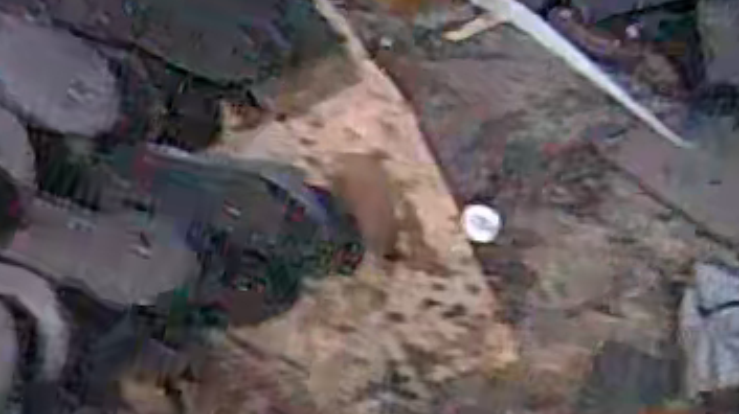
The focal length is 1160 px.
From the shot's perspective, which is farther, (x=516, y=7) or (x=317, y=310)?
(x=516, y=7)

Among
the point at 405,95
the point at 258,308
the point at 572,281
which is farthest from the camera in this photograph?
the point at 405,95

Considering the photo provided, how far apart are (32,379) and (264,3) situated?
0.67m

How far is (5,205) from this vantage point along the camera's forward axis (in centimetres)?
115.1

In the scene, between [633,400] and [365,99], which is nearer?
[633,400]

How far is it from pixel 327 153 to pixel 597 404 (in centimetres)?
42.7

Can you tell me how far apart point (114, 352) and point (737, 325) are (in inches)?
27.53

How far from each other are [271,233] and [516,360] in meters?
0.30

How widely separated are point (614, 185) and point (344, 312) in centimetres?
41.5

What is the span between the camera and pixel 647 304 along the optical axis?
1.34 metres

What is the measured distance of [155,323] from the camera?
46.12 inches

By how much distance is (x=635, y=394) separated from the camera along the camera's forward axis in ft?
4.19

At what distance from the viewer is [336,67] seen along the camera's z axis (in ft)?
5.09

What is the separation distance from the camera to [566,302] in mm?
1334

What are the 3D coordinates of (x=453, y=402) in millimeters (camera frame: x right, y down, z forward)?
(88, 207, 1234)

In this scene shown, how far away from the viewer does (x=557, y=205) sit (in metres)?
1.42

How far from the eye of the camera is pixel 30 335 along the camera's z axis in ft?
3.50

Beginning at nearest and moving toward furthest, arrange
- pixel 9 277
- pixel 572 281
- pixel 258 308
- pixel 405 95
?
pixel 9 277, pixel 258 308, pixel 572 281, pixel 405 95

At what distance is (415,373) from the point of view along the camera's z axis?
124.0cm

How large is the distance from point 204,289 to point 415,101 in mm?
420

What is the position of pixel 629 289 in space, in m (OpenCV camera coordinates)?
(0.299, 0.095, 1.355)

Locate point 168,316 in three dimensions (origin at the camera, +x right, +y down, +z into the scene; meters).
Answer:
(-0.206, 0.112, 1.176)

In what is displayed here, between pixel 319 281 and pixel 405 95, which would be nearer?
pixel 319 281
